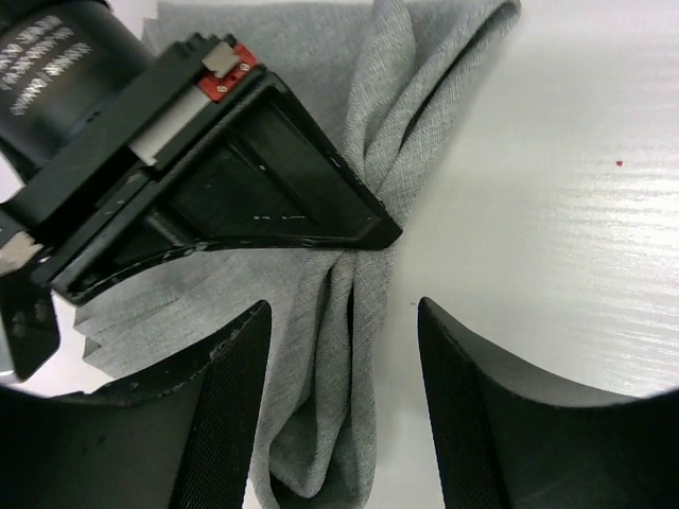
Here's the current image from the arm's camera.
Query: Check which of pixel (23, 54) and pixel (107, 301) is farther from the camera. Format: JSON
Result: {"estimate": "pixel (107, 301)"}
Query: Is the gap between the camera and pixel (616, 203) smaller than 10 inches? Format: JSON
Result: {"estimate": true}
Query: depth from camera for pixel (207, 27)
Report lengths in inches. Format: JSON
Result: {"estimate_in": 10.1}
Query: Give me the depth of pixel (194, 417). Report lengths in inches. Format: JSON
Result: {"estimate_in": 3.0}
